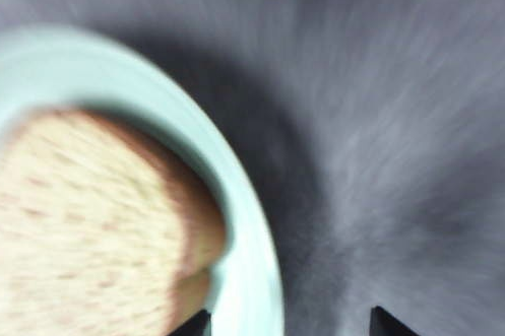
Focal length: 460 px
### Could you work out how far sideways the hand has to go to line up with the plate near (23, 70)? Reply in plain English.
The side-to-side move that centers the gripper on the plate near (23, 70) is 109 mm left.

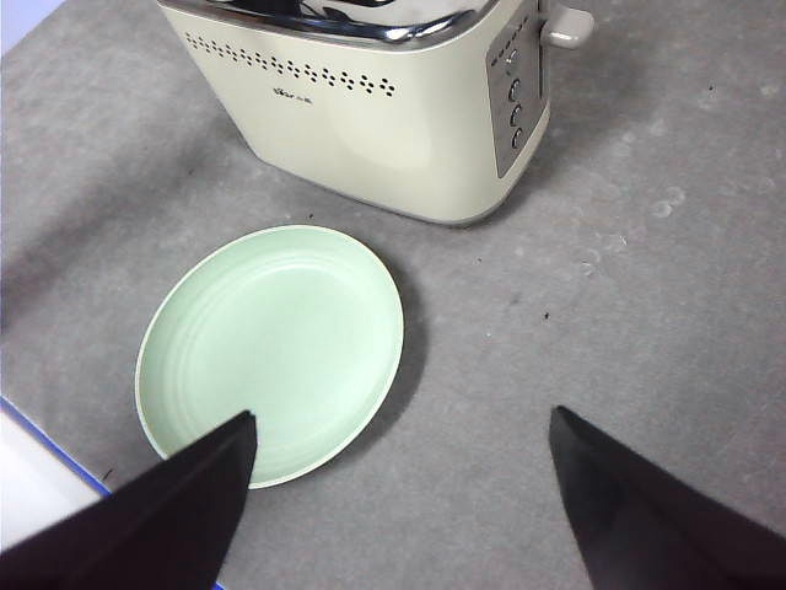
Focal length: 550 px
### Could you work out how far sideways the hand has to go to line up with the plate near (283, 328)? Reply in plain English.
The side-to-side move that centers the gripper on the plate near (283, 328) is 91 mm left.

